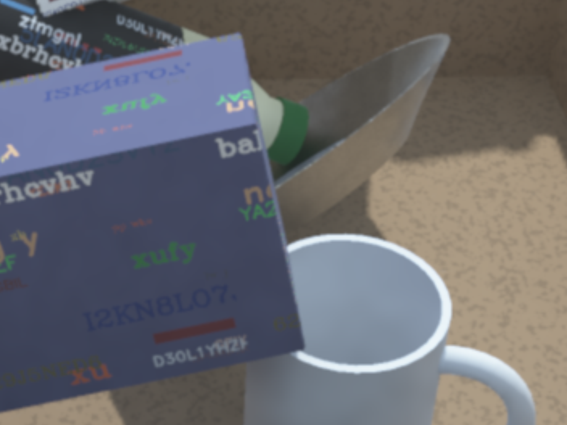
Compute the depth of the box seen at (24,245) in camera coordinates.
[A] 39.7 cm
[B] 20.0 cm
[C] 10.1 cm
[A]
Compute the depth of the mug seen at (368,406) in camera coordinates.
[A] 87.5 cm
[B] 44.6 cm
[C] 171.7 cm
[B]
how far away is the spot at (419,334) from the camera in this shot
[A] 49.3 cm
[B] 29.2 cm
[A]
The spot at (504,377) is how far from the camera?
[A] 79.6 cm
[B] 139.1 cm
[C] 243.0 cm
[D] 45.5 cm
[D]
